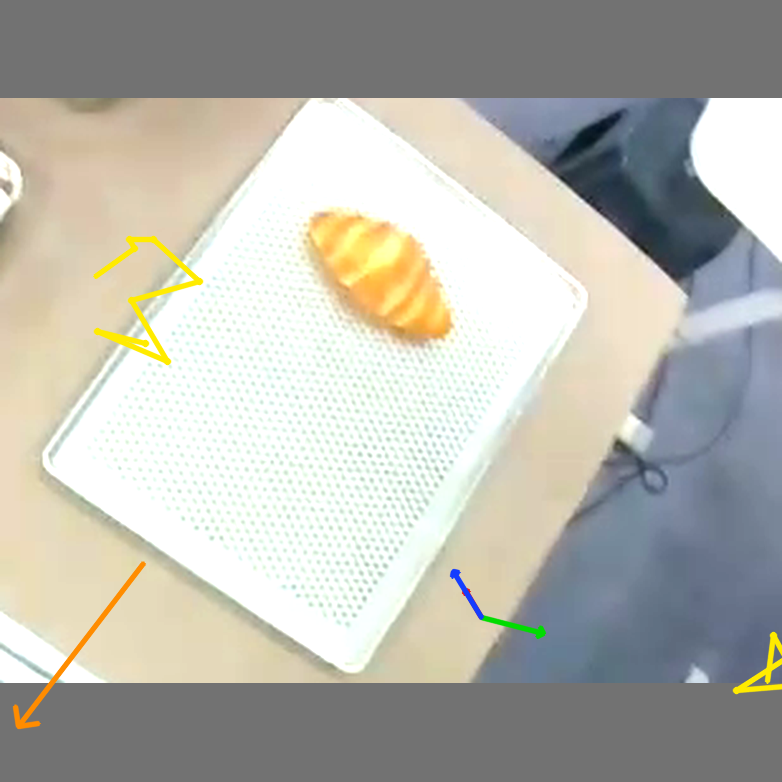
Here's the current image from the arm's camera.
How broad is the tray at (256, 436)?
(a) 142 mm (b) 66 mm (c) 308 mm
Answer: c
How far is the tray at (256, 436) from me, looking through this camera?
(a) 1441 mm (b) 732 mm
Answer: b
